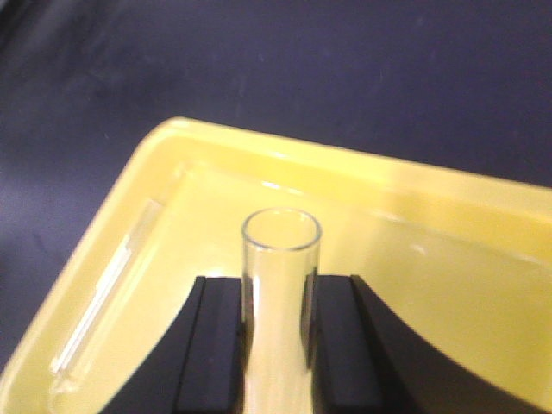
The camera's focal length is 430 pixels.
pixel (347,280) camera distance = 10.9 cm.
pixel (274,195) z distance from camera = 29.8 cm.
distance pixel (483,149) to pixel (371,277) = 9.4 cm.
